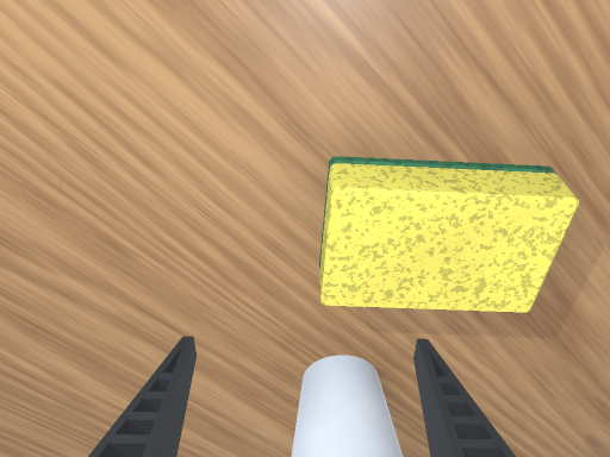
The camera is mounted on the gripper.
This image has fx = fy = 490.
- The sponge seen at (440, 233) — depth (cm)?
= 22.6
- does the camera sit more than 35 centimetres from pixel (148, 135)
Return a boolean.
= False
- the depth at the cup seen at (343, 412) (cm)?
= 28.4
- is pixel (56, 201) more distant from the lens than pixel (216, 79)
Return a boolean.
= True
- What depth does the camera see pixel (490, 158) at (cm)?
= 23.9
- Tell which is farther away: pixel (98, 52) or pixel (518, 324).
= pixel (518, 324)
